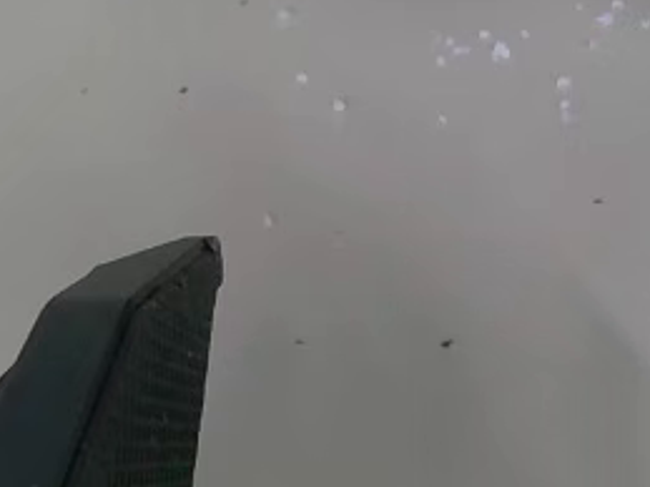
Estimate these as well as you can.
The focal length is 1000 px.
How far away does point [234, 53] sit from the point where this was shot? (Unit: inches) 8.3
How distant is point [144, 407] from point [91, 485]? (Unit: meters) 0.012
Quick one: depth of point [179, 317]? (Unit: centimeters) 9.2
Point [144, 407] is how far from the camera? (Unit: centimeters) 7.8
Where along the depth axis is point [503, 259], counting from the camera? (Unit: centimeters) 18.4
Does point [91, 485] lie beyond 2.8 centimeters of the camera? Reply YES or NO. YES
